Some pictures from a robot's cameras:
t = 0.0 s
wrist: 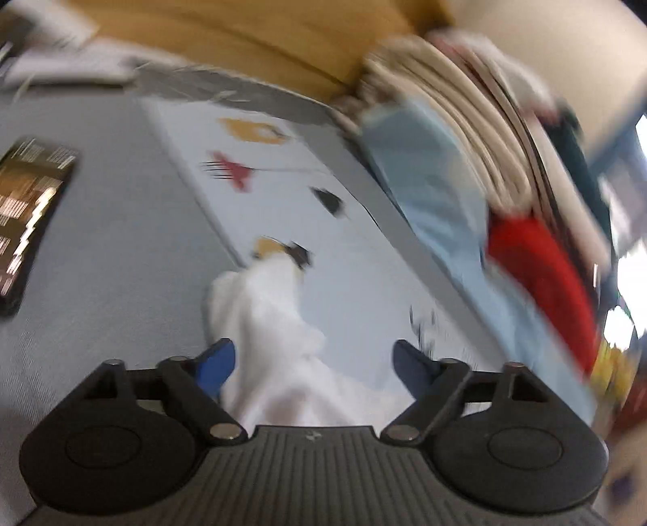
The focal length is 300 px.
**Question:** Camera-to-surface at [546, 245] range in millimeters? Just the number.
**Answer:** 626

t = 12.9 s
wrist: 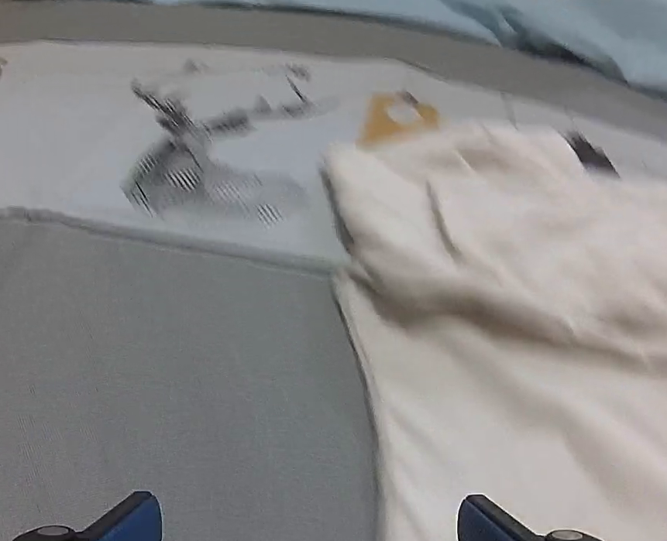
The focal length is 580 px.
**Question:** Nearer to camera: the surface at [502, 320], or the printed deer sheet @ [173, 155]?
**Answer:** surface at [502, 320]

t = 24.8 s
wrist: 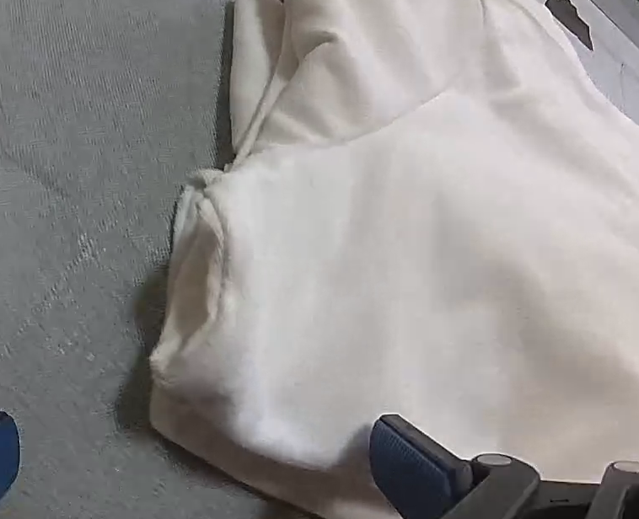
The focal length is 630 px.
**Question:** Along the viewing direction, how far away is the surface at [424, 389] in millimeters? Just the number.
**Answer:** 187

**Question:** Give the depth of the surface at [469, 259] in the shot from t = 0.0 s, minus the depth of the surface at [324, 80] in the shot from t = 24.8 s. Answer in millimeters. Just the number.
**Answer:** 482

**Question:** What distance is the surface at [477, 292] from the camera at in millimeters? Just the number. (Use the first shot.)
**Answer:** 654

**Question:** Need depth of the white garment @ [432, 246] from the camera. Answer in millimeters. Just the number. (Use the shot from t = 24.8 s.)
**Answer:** 201

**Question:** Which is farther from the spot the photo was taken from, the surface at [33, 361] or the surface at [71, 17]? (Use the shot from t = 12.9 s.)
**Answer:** surface at [71, 17]

